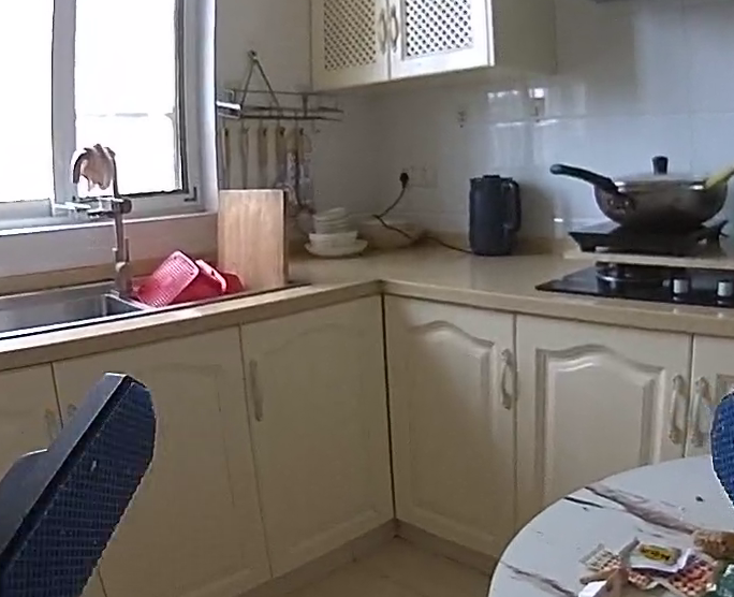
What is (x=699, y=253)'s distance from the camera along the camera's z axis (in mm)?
1278

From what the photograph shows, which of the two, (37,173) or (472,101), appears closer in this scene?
(37,173)

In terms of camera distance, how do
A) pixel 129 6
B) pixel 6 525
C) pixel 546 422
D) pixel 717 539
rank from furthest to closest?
pixel 129 6, pixel 546 422, pixel 717 539, pixel 6 525

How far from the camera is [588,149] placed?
6.238ft

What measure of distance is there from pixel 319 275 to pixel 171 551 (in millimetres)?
815

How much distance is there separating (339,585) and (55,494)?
166.2cm

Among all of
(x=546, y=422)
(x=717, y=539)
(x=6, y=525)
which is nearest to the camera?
(x=6, y=525)

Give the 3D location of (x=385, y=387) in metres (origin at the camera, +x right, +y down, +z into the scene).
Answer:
(0.048, 0.237, 1.844)

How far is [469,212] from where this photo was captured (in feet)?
6.763

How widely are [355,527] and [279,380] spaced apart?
516 millimetres

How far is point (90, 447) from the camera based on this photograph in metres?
0.097

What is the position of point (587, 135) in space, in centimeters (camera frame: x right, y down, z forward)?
(63.5, -45.9, 189.4)

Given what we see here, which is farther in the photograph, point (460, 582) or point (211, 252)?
point (211, 252)

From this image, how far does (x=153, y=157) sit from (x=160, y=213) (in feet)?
0.735

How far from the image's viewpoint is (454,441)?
173.2cm

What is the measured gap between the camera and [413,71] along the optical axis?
195.6 cm

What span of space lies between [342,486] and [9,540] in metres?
1.757

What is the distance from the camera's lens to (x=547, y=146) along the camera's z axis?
1.994 metres

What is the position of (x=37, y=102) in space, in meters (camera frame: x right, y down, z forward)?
(-0.938, -0.512, 1.741)

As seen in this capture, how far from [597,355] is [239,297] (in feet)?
2.614

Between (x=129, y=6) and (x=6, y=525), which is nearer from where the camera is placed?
(x=6, y=525)

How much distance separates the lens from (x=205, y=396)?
1449mm

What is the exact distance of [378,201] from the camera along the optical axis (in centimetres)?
246.6
